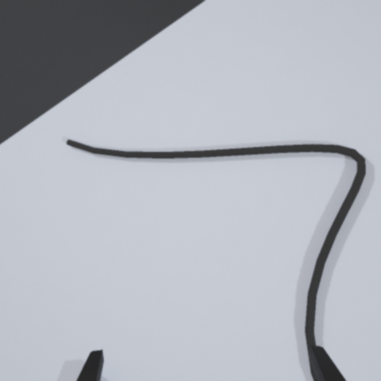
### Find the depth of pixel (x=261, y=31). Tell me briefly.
The range from the camera to pixel (x=261, y=31) is 35.1 centimetres.

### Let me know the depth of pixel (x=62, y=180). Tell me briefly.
From the lens, pixel (x=62, y=180) is about 39.8 centimetres away.

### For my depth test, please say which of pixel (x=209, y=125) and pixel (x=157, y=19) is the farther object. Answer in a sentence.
Comparing pixel (x=209, y=125) with pixel (x=157, y=19), the object at greater depth is pixel (x=157, y=19).

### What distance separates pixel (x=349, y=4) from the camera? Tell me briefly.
Pixel (x=349, y=4) sits 32.7 centimetres from the camera.

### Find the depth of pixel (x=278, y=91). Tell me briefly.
The image puts pixel (x=278, y=91) at a depth of 33.3 centimetres.

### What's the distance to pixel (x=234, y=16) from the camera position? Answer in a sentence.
Seen from the camera, pixel (x=234, y=16) lies at a depth of 36.5 centimetres.

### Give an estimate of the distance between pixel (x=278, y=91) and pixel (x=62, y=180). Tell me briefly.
As the crow flies, pixel (x=278, y=91) to pixel (x=62, y=180) is 23.3 centimetres.

